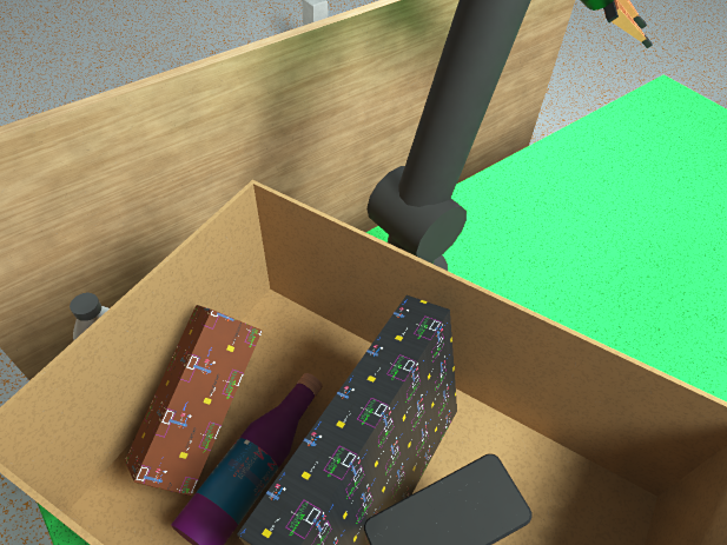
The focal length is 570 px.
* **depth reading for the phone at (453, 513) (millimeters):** 558
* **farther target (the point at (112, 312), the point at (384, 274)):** point at (384, 274)
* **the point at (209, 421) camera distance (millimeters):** 645
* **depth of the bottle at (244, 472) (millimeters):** 644
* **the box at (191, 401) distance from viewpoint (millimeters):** 635
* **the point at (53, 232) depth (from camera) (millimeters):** 933
